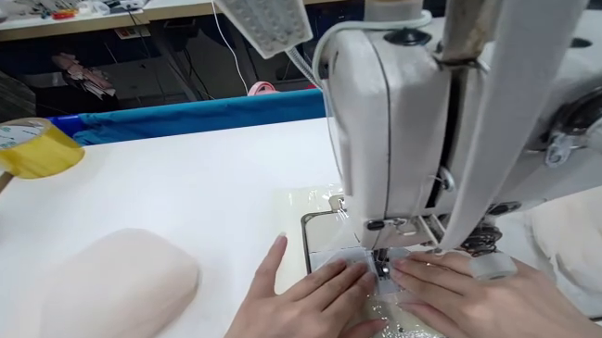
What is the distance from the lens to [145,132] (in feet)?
2.04

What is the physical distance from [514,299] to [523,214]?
150 millimetres

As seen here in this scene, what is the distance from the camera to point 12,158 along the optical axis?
0.46 m

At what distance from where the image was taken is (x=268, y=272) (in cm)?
20.6

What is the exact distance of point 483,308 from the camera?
14.3cm

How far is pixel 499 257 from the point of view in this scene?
0.366 ft

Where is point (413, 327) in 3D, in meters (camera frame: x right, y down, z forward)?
(0.086, 0.159, 0.188)

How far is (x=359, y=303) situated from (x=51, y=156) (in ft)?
1.52

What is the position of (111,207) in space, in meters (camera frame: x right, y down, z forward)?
(-0.218, 0.062, 0.377)

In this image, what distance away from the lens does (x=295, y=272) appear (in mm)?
250

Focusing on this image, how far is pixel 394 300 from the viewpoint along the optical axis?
0.21 metres

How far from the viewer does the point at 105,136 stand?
62.2 cm

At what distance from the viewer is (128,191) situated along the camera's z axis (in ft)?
1.30

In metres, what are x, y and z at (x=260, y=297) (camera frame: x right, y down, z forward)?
(-0.030, 0.119, 0.194)
